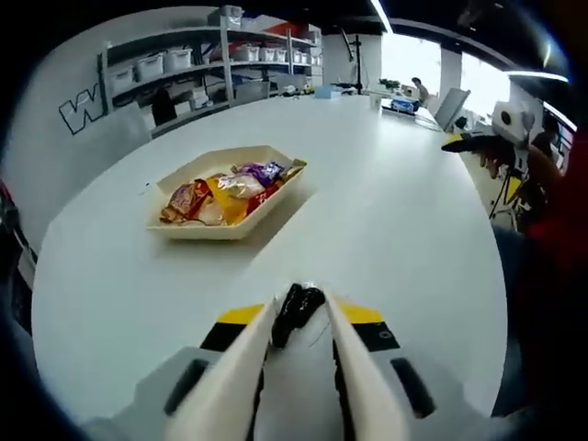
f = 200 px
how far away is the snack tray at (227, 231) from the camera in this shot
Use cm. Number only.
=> 15.7
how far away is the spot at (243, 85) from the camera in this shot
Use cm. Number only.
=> 190.3
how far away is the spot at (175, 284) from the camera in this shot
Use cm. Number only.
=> 14.9
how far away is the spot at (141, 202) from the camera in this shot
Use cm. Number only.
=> 26.1
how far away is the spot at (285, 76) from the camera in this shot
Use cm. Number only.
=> 219.5
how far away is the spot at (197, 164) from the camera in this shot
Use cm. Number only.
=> 28.1
